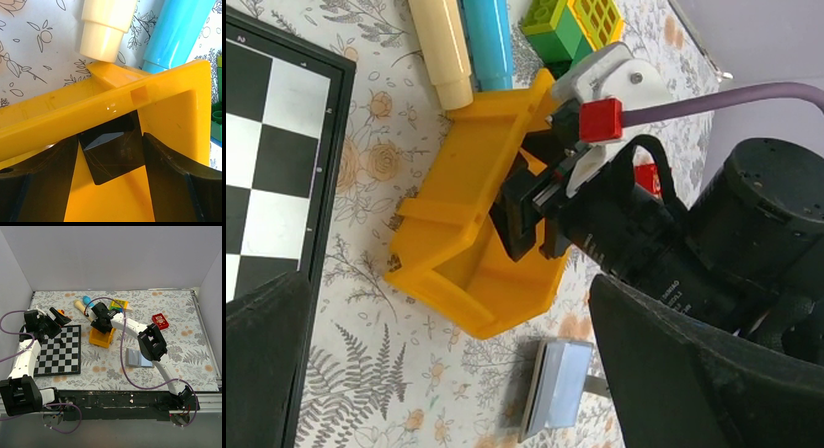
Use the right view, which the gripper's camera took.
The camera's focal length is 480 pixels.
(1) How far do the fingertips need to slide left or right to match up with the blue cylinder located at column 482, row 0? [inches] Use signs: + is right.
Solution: 0.9
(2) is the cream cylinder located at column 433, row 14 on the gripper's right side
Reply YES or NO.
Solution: NO
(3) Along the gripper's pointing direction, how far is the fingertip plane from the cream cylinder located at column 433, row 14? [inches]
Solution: 9.4
